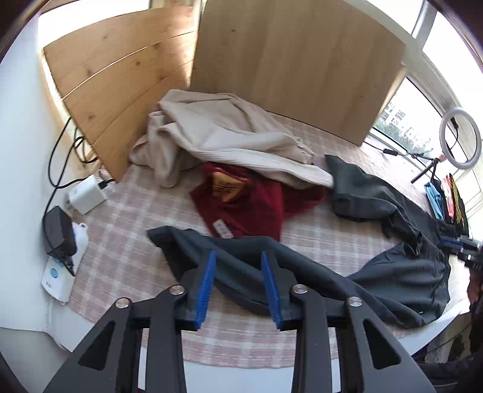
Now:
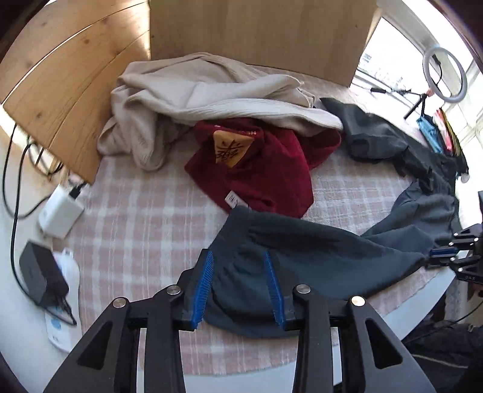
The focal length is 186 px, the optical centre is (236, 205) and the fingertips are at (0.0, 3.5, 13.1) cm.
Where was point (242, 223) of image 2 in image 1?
[220, 243]
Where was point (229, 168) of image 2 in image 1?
[222, 202]
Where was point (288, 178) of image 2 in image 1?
[265, 221]
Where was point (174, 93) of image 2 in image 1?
[194, 132]
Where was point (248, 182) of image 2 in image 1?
[234, 216]
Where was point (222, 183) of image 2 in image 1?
[215, 211]
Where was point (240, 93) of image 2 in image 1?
[245, 144]
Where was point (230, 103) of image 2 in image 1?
[232, 152]
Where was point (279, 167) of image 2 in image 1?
[260, 210]
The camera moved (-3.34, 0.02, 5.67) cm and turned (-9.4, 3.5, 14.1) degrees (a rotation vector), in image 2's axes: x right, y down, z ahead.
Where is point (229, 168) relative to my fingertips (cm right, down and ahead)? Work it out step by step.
In image 1: (222, 202)
Lens distortion: small
Without the rotation = (222, 202) rotated by (9.4, -3.5, -14.1) degrees = (206, 176)
Disparity in x = 206 − 229 = -23 px
Pixels from centre = 206 − 236 = -30 px
Depth = (focal length × move right − pixels from centre × move ahead) ÷ disparity = (186 × (-3.34) − (-30) × 5.67) ÷ (-23) = (-621.24 − (-170.1)) ÷ (-23) = -451.14 ÷ (-23) = 19.6 cm
Right of the camera = (x − centre x) × depth ÷ focal length = (229 − 236) × 19.6 ÷ 186 = -0.7 cm
Down from the camera = (y − centre y) × depth ÷ focal length = (168 − 205) × 19.6 ÷ 186 = -3.9 cm
From the fingertips = (right, down, depth) − fingertips = (-0.7, -3.9, 19.6) − (0.0, 3.5, 13.1) = (-0.7, -7.4, 6.5) cm
Between the fingers? no
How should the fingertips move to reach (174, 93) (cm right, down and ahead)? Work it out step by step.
In image 1: (194, 132)
Lens distortion: too large to triangulate
Depth ≈ 18.1 cm
Right of the camera ≈ -7.4 cm
Down from the camera ≈ -13.1 cm
From the fingertips = (right, down, depth) − fingertips = (-7.4, -13.1, 18.1) − (0.0, 3.5, 13.1) = (-7.4, -16.6, 5.0) cm
Between the fingers? no
